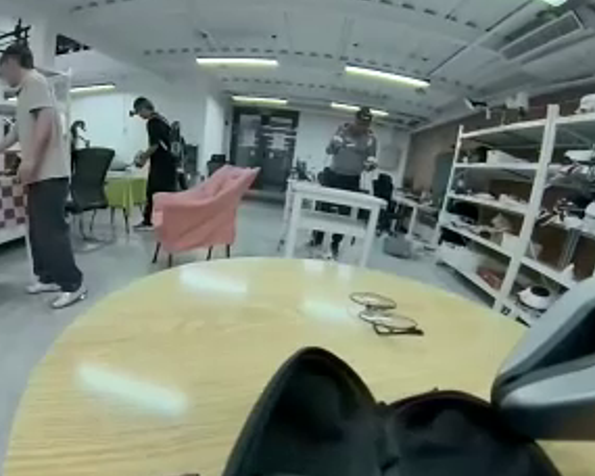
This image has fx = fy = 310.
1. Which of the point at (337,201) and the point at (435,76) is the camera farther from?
point at (435,76)
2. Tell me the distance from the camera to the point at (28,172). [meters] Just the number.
1.37
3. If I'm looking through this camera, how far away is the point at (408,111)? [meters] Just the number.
6.37
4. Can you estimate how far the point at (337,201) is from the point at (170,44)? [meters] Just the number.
4.72
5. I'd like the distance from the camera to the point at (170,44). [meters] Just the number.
4.88
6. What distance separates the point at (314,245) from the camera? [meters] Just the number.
3.86
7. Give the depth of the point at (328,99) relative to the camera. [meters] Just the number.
6.19
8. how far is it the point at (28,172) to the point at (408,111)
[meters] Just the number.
6.49
